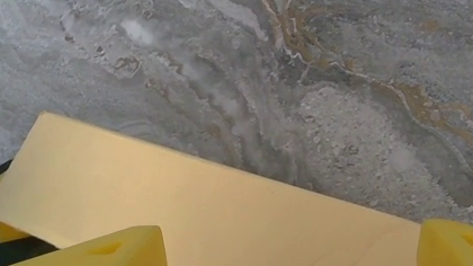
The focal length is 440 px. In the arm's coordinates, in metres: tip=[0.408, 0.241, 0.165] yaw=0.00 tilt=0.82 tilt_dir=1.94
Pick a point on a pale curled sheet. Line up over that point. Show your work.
Pale curled sheet: pixel (280, 265)
Where the gripper would land: (322, 238)
Offset right in the picture ≈ -0.011 m
Offset up in the picture ≈ -0.006 m
Picture right, in the arm's axes = (cos(yaw), sin(yaw)) = (cos(0.00), sin(0.00)) = (1.000, 0.000)
Picture up, in the arm's axes = (-sin(yaw), cos(yaw)) = (0.000, 1.000)
Move = offset right * picture right + offset up * picture up = -0.011 * (1.000, 0.000) + (-0.006) * (0.000, 1.000) = (-0.011, -0.006) m
Target = tip + move = (0.408, 0.241) + (-0.011, -0.006) = (0.397, 0.235) m
Length of the move = sqrt((-0.011)^2 + (-0.006)^2) = 0.013 m
Lined up already (within 0.02 m)? 0.013 < 0.02, so yes
